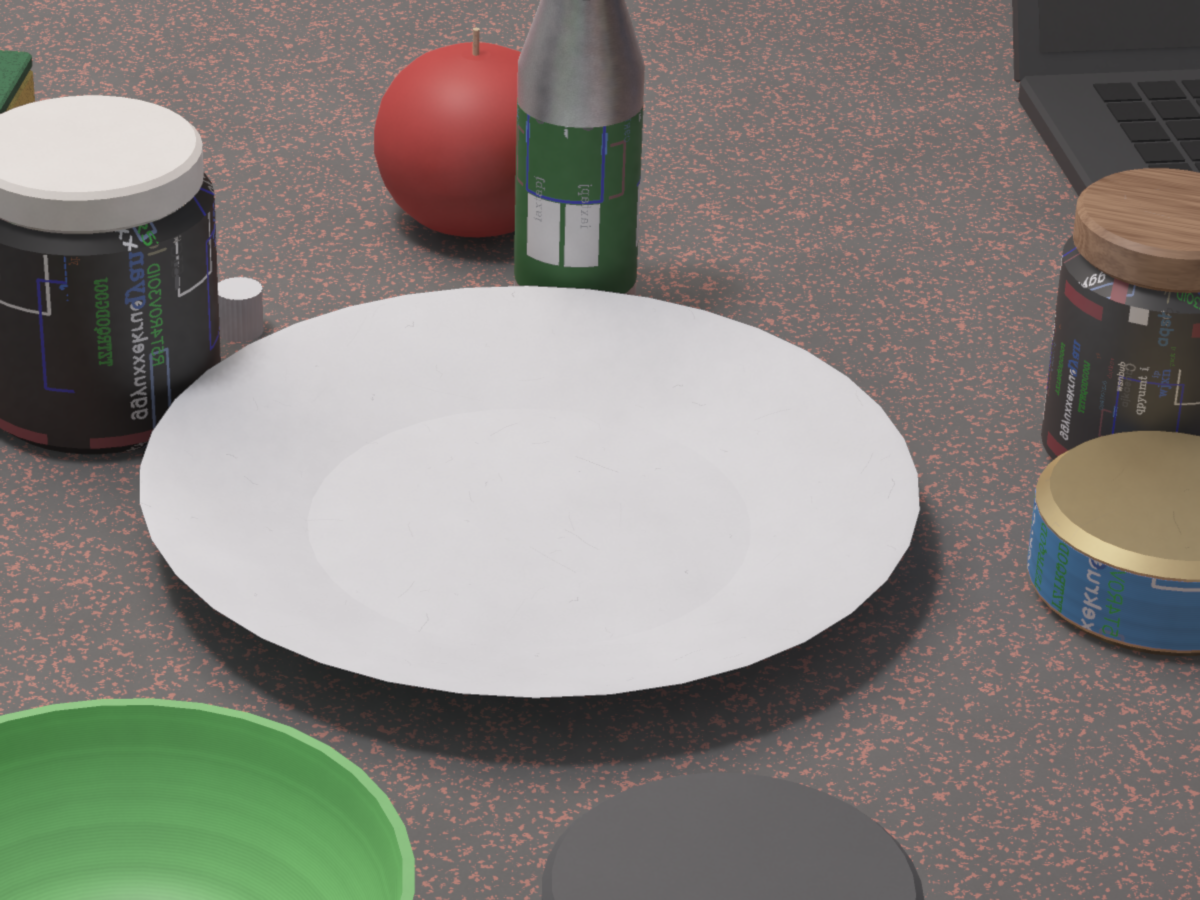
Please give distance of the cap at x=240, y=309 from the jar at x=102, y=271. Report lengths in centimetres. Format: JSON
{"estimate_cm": 10.8}
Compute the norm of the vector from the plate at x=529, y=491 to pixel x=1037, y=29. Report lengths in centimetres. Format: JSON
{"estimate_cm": 39.0}
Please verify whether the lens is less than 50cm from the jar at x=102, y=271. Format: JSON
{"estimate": false}
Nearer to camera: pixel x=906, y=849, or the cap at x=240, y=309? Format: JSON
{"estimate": "pixel x=906, y=849"}
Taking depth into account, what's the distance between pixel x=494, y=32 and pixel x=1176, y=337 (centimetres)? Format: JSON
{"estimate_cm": 44.6}
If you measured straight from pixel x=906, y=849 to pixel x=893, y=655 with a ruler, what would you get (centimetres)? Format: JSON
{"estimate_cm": 9.6}
